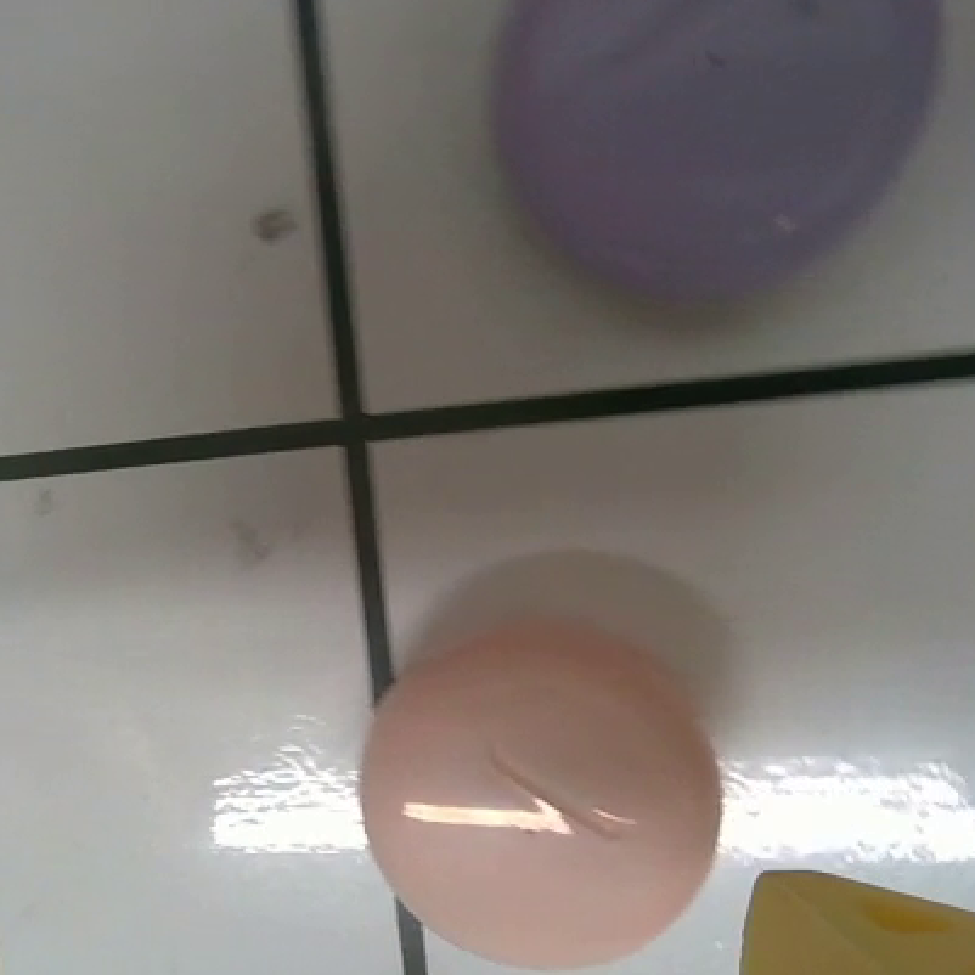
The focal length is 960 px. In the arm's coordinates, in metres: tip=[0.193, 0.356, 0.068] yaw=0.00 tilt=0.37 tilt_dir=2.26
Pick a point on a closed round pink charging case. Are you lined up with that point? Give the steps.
Closed round pink charging case: at (540, 791)
Going straight down, the gripper lands at: (433, 770)
Error right in the image ≈ 0.014 m
Error up in the image ≈ -0.002 m
Image right, in the arm's axes = (cos(yaw), sin(yaw)) = (cos(0.00), sin(0.00)) = (1.000, 0.000)
Image up, in the arm's axes = (-sin(yaw), cos(yaw)) = (0.000, 1.000)
Move = error right * image right + error up * image up = 0.014 * (1.000, 0.000) + (-0.002) * (0.000, 1.000) = (0.014, -0.002) m
Target = tip + move = (0.193, 0.356) + (0.014, -0.002) = (0.207, 0.354) m
Length of the move = sqrt(0.014^2 + (-0.002)^2) = 0.014 m
Lined up (within 0.02 m)? 0.014 < 0.02, so yes
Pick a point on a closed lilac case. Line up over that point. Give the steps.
Closed lilac case: at (708, 125)
Going straight down, the gripper lands at: (433, 770)
Error right in the image ≈ 0.032 m
Error up in the image ≈ 0.079 m
Image right, in the arm's axes = (cos(yaw), sin(yaw)) = (cos(0.00), sin(0.00)) = (1.000, 0.000)
Image up, in the arm's axes = (-sin(yaw), cos(yaw)) = (0.000, 1.000)
Move = error right * image right + error up * image up = 0.032 * (1.000, 0.000) + 0.079 * (0.000, 1.000) = (0.032, 0.079) m
Target = tip + move = (0.193, 0.356) + (0.032, 0.079) = (0.225, 0.435) m
Length of the move = sqrt(0.032^2 + 0.079^2) = 0.085 m
Lined up before the move (within 0.02 m)? 0.085 >= 0.02, so no
